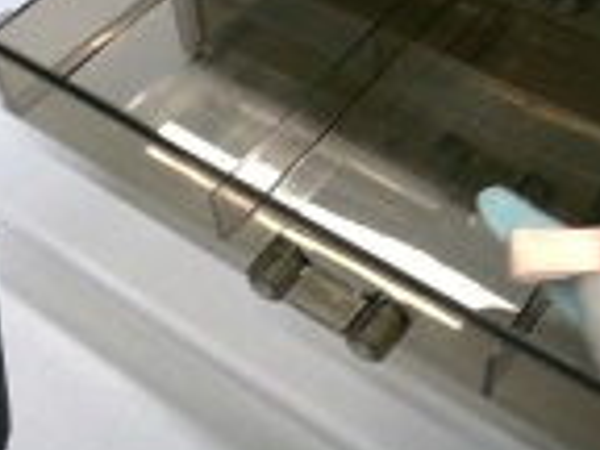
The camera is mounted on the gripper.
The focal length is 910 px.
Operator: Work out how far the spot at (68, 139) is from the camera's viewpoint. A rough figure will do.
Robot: roughly 23 centimeters
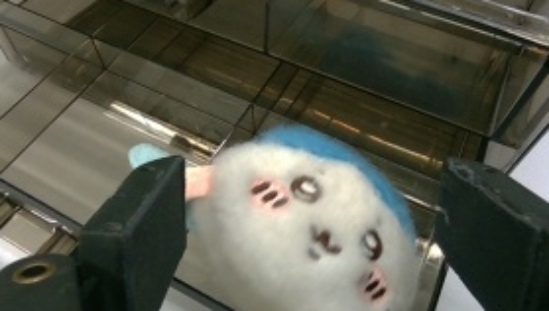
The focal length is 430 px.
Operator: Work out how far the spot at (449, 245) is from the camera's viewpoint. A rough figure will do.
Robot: roughly 8 centimeters
